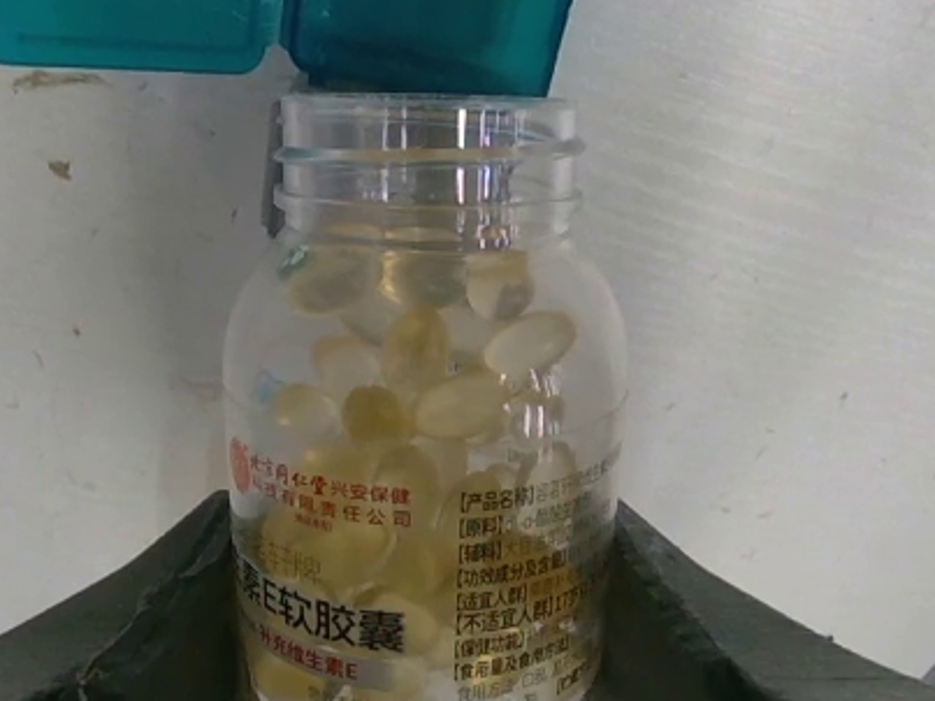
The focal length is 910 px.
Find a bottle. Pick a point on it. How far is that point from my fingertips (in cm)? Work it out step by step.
Where the fingertips would meet: at (426, 507), depth ≈ 14.9 cm
Bottle: at (428, 347), depth ≈ 9.4 cm
Ahead = object depth - fingertip depth = 9.4 - 14.9 = -5.5 cm
Right of the fingertips ≈ 0.0 cm
Down from the fingertips ≈ -2.3 cm
Distance = √(ahead² + right² + down²) = √((-5.5)² + 0.0² + (-2.3)²) = 6.0 cm
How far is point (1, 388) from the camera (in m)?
0.195
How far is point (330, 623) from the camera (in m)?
0.102
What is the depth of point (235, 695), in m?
0.120
